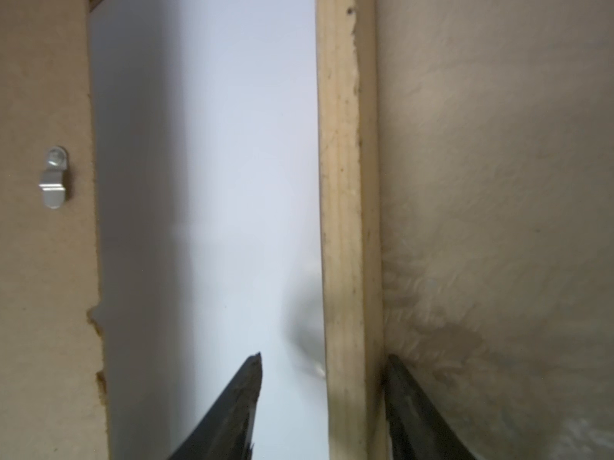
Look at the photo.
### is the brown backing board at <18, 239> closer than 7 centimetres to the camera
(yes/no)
no

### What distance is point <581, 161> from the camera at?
approx. 0.065 metres

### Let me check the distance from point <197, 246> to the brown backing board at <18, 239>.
approx. 0.065 metres

